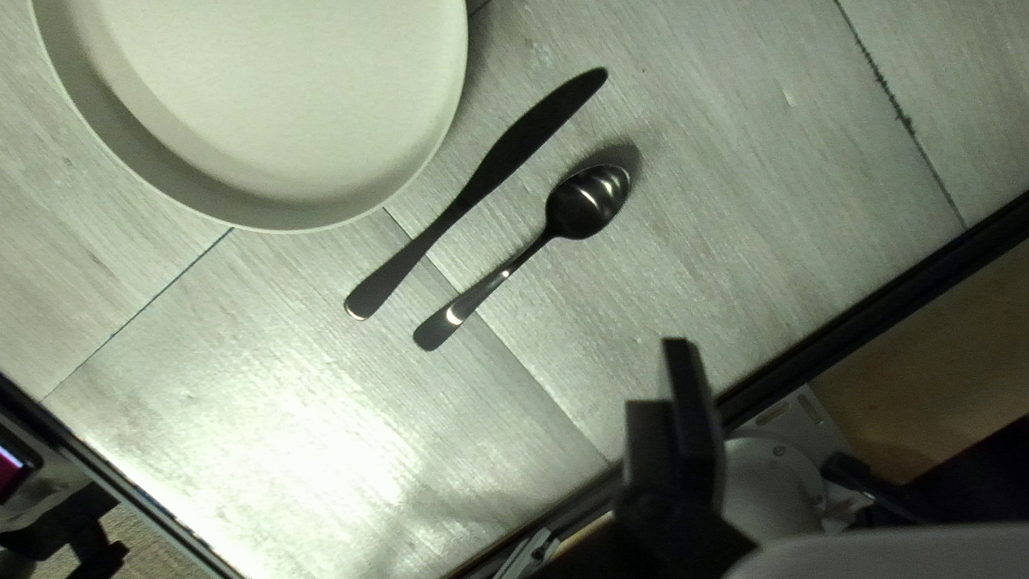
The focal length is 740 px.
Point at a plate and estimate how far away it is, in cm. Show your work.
Position in the image: (256, 93)
Endpoints: (82, 115), (453, 115)
Span in the image = 453 - 82 = 371 px
Actual span ≈ 22.7 cm
Depth = focal length * actual span / span in the image = 740 * 22.7 / 371 = 45.3 cm
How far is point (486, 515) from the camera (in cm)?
59.8
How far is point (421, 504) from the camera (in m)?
0.592
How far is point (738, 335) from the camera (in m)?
0.539
